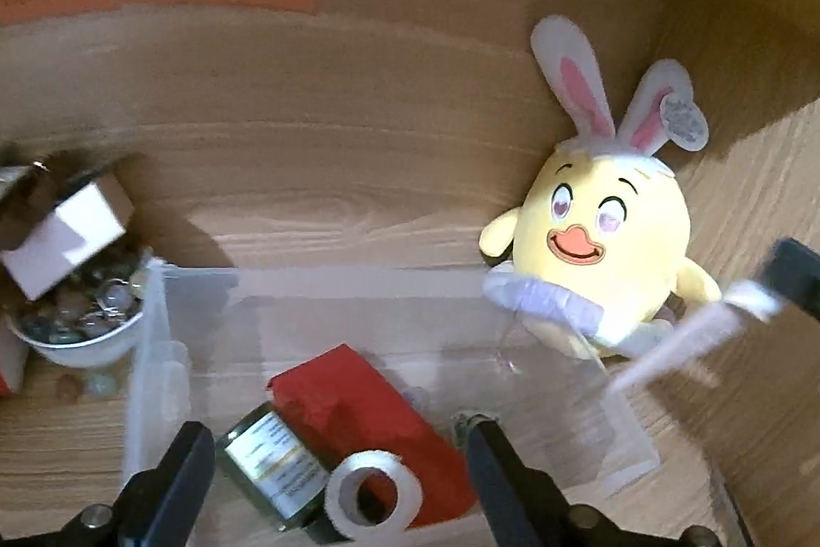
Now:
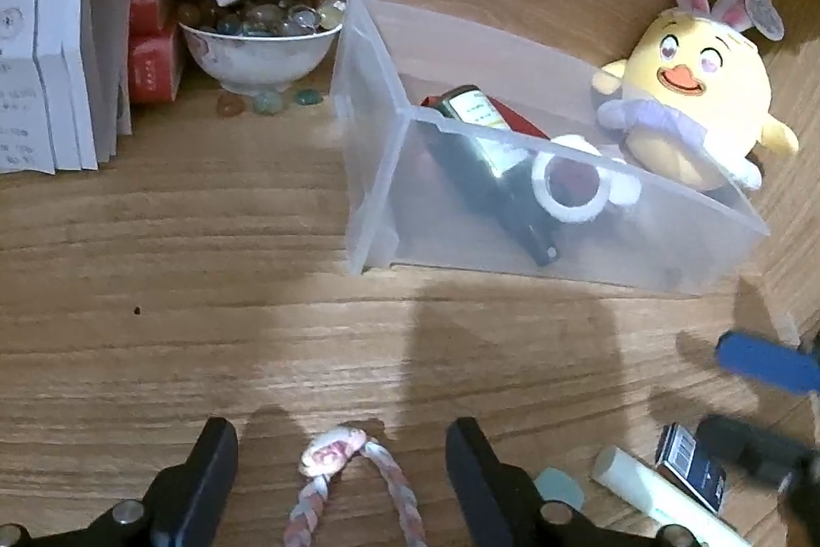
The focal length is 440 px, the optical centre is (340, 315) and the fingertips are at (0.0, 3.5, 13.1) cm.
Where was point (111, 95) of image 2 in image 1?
out of view
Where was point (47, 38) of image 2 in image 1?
out of view
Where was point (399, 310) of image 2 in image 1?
out of view
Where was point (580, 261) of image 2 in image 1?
out of view
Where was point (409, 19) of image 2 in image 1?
[217, 287]
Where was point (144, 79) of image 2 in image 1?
out of view
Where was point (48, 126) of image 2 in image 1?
out of view
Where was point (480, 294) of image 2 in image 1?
out of view
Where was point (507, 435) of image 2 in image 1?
out of view
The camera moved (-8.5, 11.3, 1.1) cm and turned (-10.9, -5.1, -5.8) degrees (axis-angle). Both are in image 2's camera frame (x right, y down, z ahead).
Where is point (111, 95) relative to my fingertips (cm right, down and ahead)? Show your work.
Same point in image 1: out of view, so can't triangulate
Depth by eye ≈ 18.7 cm
Right of the camera ≈ -12.1 cm
Down from the camera ≈ -11.6 cm
Offset = (right, down, depth) - fingertips = (-12.1, -11.6, 18.7) - (0.0, 3.5, 13.1) = (-12.1, -15.1, 5.6) cm
Would closing now pinch that exact spot? no
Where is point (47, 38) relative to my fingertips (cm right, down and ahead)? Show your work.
Same point in image 1: out of view, so can't triangulate
Depth by eye ≈ 12.8 cm
Right of the camera ≈ -12.5 cm
Down from the camera ≈ -11.8 cm
Offset = (right, down, depth) - fingertips = (-12.5, -11.8, 12.8) - (0.0, 3.5, 13.1) = (-12.5, -15.3, -0.3) cm
Would closing now pinch that exact spot? no
